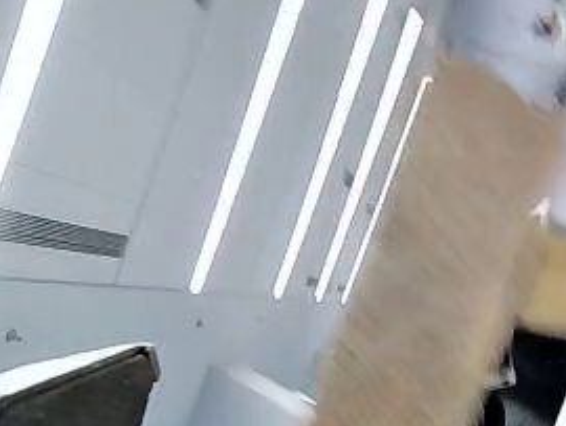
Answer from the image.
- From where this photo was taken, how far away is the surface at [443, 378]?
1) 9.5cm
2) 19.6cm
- 1
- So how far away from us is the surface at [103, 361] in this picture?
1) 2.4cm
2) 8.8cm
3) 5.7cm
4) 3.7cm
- 2
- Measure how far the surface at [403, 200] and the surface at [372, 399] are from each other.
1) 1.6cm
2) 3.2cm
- 2
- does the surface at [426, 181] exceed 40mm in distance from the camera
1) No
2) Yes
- 2
